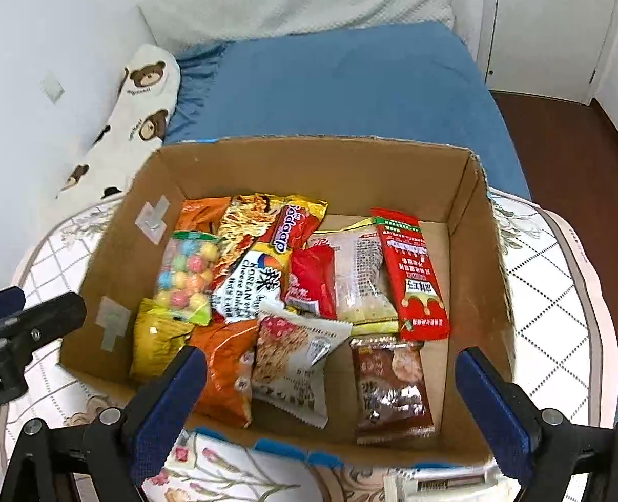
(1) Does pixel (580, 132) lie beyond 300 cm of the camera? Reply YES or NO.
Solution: NO
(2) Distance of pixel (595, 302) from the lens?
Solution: 25.8 cm
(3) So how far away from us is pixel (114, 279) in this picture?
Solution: 27.8 cm
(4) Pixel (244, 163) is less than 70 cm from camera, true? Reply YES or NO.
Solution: YES
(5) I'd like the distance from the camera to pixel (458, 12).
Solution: 110.8 cm
